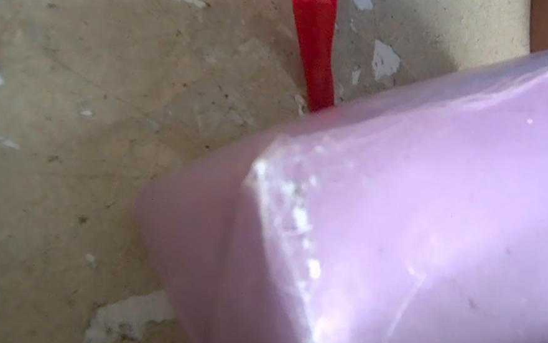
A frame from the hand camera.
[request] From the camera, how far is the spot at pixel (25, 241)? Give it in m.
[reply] ~0.117 metres.
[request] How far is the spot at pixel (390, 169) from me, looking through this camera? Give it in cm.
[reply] ~7.1 centimetres.
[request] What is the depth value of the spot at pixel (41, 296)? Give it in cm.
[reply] ~11.7 centimetres.
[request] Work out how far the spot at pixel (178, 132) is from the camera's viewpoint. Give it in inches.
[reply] ~5.1 inches.
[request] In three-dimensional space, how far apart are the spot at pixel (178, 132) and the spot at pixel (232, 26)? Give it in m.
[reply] ~0.036 metres.
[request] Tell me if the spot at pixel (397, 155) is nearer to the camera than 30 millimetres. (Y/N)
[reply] N.
